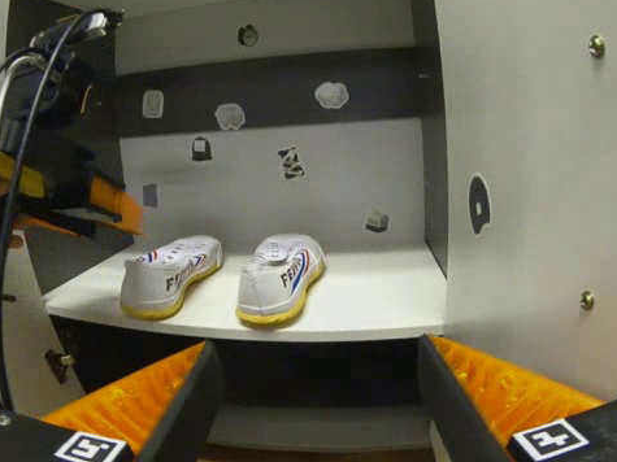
From the camera's viewpoint, the farther of the point at (22,290) and the point at (386,129) is the point at (386,129).
The estimated depth of the point at (343,352) from the camera is 64.6 centimeters.
The estimated depth of the point at (199,118) from the camera is 62.8 centimeters.
The distance from the camera to the point at (330,245) comes out to 66.6 centimeters.
